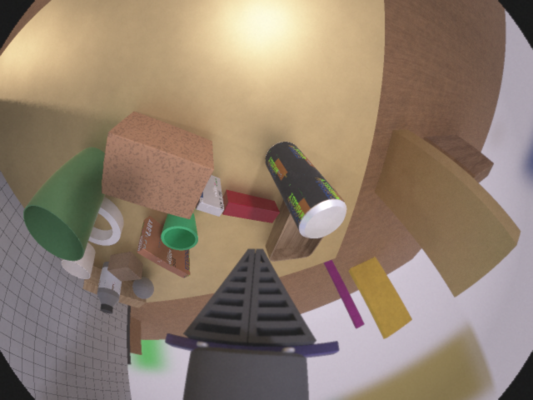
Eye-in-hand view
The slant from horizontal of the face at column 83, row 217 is 88 degrees.
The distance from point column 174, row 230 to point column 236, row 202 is 12.3 centimetres.
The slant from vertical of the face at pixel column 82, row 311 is 0 degrees.
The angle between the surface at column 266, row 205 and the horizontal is 89 degrees.
